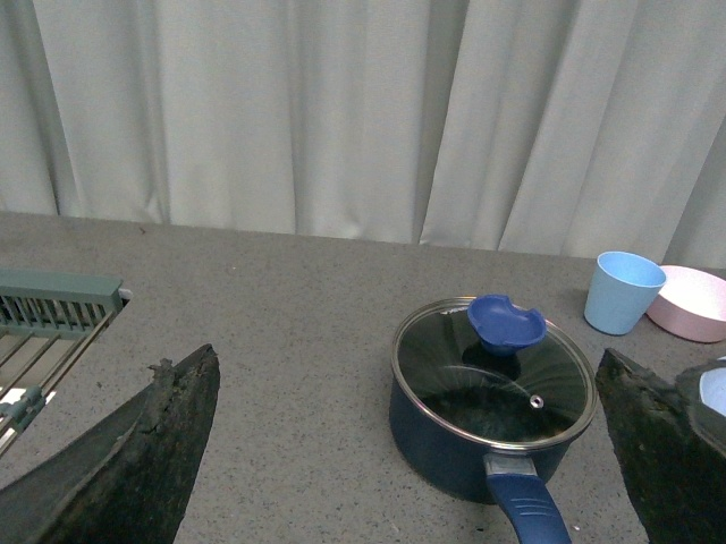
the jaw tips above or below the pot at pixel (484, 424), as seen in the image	above
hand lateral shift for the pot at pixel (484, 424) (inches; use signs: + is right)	3.1
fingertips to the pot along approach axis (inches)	6.0
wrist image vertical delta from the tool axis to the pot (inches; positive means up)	-7.4
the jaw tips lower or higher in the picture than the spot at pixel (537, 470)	higher
